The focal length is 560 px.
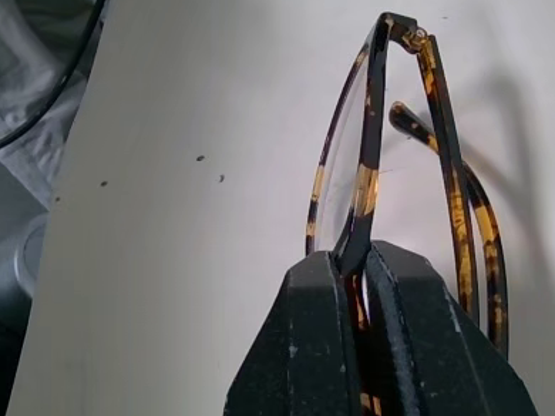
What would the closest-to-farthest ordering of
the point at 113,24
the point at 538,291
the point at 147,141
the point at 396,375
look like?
the point at 396,375 → the point at 538,291 → the point at 147,141 → the point at 113,24

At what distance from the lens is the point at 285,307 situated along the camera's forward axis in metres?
0.074

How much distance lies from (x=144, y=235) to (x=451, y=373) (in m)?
0.133

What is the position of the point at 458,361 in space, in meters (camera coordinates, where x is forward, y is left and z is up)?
(0.063, -0.021, -0.018)

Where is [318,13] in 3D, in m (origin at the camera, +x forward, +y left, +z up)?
(0.208, -0.015, 0.071)

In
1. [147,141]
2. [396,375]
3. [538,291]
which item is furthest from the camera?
[147,141]

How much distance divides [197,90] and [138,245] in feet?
0.217

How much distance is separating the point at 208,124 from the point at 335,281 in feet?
0.426

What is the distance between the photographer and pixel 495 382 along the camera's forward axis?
0.062 metres

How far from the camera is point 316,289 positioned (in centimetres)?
7.6

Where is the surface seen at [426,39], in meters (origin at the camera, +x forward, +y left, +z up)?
(0.119, -0.031, 0.035)

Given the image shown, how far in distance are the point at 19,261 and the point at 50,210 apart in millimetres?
160

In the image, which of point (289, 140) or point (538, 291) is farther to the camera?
point (289, 140)

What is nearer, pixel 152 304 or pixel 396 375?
pixel 396 375

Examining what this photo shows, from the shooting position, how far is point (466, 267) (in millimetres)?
103

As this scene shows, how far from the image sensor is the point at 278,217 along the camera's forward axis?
0.161 meters

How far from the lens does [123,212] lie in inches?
7.49

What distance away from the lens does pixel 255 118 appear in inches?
7.47

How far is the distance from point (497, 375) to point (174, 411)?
0.097 m

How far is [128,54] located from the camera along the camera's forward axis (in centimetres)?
24.6

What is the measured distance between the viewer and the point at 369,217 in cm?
9.1

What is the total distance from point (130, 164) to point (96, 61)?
0.075 m

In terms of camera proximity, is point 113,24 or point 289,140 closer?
point 289,140
